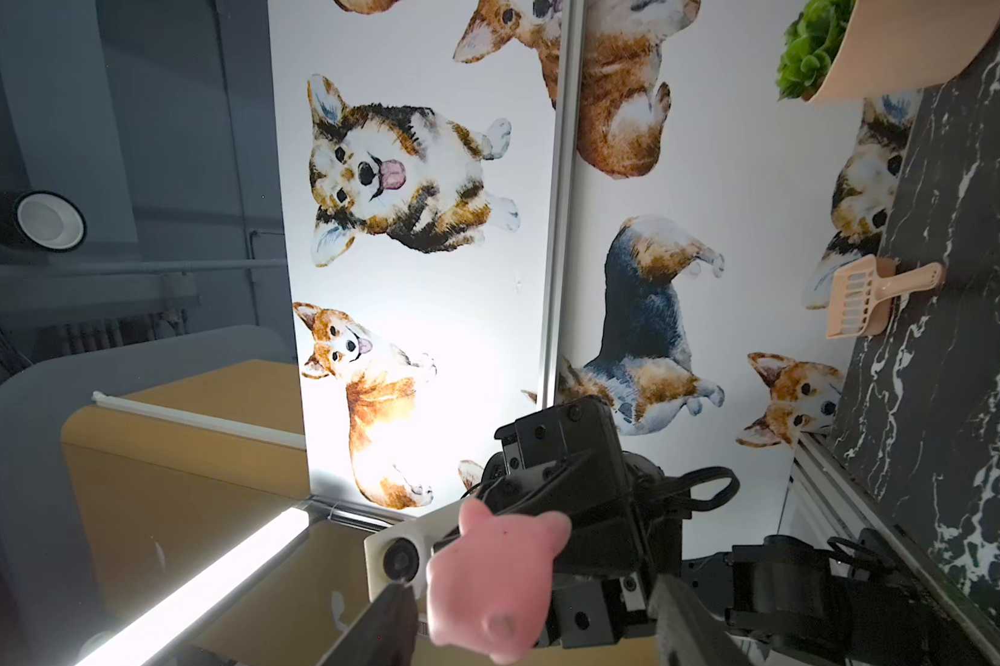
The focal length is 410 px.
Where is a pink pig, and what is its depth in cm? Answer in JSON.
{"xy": [489, 577], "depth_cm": 10.6}
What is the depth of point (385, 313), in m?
0.755
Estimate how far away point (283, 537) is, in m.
0.749
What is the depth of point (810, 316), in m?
0.586
